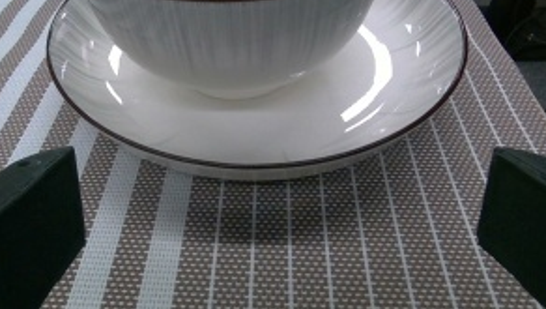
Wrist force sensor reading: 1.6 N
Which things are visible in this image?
A white bowl, a white plate with a dark rim, a striped woven mat and two dark gripper fingers are visible.
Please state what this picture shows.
The picture shows a white bowl with fine vertical lines resting on a dark-rimmed white plate, which sits on a striped woven surface between two dark gripper fingers.
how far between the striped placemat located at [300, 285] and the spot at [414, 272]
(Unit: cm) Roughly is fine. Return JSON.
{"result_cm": 4}
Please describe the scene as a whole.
A glossy white plate with a dark brown rim holds a pale bowl whose upper part extends beyond the frame. Both rest on a woven covering with brownish-grey and whitish stripes. The dark fingers of a gripper appear at the left and right edges.
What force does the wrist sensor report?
The wrist sensor reports a force of 1.6 N.
